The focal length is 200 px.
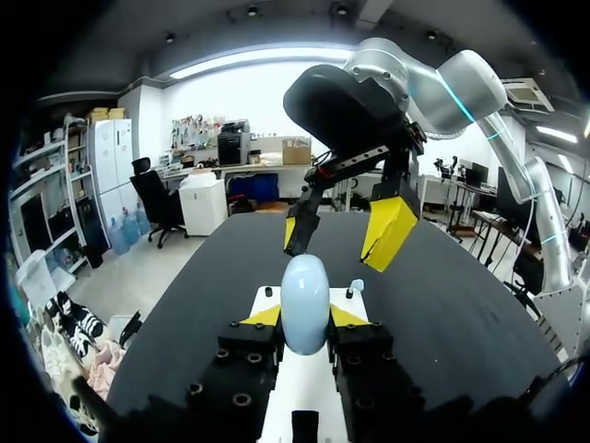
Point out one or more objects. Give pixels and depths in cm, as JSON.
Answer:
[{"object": "case", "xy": [304, 303], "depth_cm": 8.1}]

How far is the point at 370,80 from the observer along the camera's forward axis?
140mm

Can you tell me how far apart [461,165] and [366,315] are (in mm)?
3554

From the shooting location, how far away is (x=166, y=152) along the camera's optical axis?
2.61 meters

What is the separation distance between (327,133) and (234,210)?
2568mm

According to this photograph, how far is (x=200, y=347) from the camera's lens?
0.19m

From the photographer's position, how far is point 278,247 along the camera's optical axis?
16.86 inches

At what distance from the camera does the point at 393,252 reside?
10.0cm

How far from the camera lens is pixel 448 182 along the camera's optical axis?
2331 mm

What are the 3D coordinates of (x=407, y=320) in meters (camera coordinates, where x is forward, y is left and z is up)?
(0.236, -0.143, -0.128)

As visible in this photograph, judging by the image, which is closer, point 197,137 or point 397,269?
point 397,269

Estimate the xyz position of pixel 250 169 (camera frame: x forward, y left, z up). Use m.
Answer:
(2.360, 0.756, 0.819)

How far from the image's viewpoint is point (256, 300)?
267 mm

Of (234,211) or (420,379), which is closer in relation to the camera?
(420,379)

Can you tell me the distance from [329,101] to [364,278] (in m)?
0.29

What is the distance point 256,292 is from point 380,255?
24.9 cm

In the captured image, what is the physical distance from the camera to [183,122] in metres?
2.48

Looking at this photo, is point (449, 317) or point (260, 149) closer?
point (449, 317)
